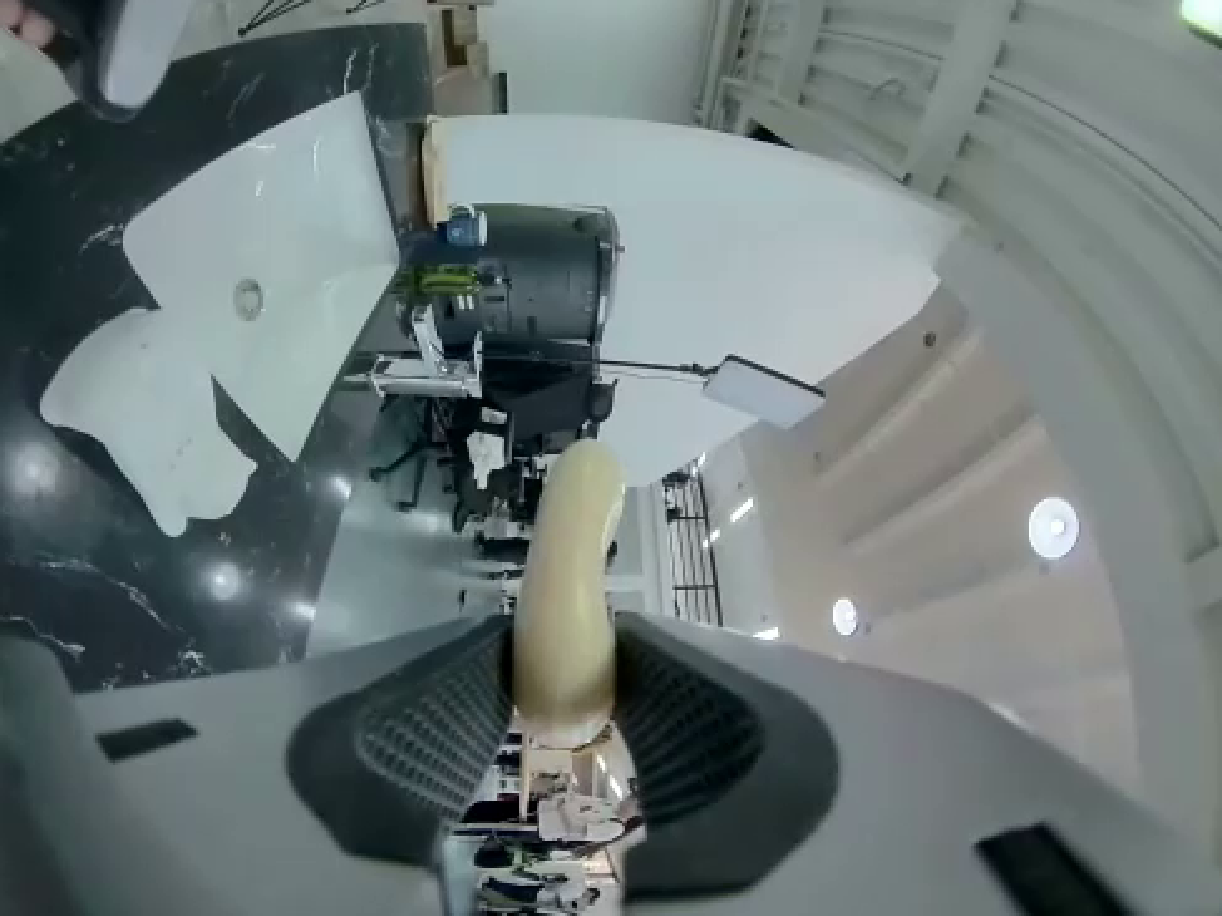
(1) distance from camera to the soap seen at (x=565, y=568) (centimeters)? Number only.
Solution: 10.4
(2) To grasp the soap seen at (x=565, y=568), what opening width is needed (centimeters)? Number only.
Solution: 2.4
